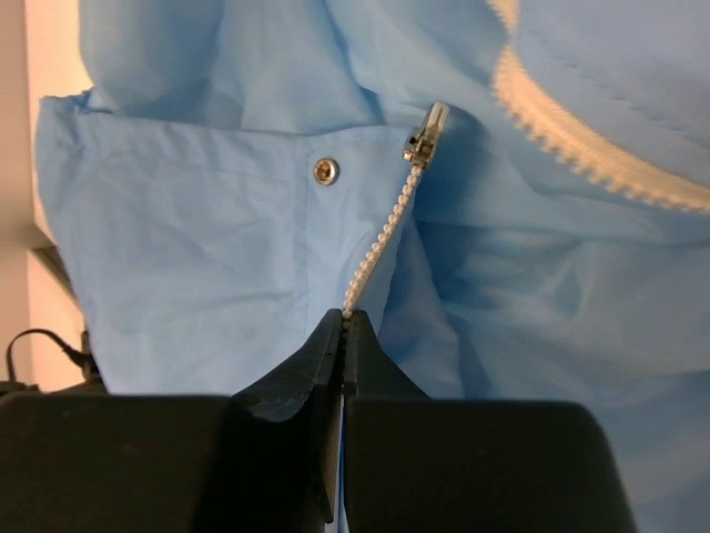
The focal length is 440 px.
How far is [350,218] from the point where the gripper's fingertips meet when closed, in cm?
4.5

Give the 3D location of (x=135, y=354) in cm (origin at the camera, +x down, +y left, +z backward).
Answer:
(4.7, 11.8, -22.3)

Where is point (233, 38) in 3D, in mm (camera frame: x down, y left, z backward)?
(-121, 71, -232)

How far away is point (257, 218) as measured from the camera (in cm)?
20.6

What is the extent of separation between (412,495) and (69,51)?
22.38 inches

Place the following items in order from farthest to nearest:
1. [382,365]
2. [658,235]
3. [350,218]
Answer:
[350,218]
[658,235]
[382,365]

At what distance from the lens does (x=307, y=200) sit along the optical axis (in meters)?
0.193

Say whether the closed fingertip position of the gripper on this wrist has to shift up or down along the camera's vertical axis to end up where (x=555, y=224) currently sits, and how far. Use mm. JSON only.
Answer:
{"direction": "up", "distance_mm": 32}

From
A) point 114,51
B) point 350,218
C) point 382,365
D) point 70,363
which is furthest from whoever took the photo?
point 70,363

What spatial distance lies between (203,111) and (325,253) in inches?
4.95

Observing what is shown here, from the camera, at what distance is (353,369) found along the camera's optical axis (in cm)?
9.1

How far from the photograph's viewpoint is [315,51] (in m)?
0.197

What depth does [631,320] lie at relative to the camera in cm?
13.4

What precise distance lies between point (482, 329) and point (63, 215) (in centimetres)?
23.2

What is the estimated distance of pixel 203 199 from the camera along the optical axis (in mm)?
217

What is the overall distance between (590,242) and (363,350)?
0.281 feet

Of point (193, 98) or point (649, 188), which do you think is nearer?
point (649, 188)

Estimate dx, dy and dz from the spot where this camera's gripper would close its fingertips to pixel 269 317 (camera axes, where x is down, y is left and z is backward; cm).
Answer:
(0.6, 3.8, -5.1)

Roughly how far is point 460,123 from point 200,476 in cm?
15.4

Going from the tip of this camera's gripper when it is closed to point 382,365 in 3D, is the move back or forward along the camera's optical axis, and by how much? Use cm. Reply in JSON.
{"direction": "back", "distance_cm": 5.5}

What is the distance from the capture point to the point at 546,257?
0.151 metres

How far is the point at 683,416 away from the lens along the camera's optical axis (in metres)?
0.143

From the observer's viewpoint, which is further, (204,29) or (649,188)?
(204,29)

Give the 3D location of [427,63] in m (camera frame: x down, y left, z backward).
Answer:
(-0.074, -0.023, -0.161)

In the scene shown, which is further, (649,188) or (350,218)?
(350,218)

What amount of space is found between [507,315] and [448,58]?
0.316 ft

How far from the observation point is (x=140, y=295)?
22.3 cm
